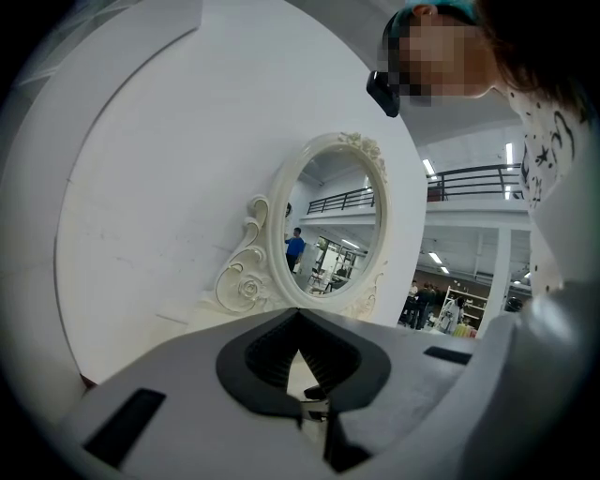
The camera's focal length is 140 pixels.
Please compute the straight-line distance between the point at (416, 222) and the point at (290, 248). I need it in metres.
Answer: roughly 0.954m
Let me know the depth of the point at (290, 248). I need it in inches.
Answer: It's 16.2in away.
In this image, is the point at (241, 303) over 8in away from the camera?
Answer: yes
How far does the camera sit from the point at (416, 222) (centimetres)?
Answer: Looks like 82.7cm.
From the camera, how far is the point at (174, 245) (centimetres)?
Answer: Roughly 30.0cm.
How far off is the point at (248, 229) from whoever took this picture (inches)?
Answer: Estimated at 13.3in.
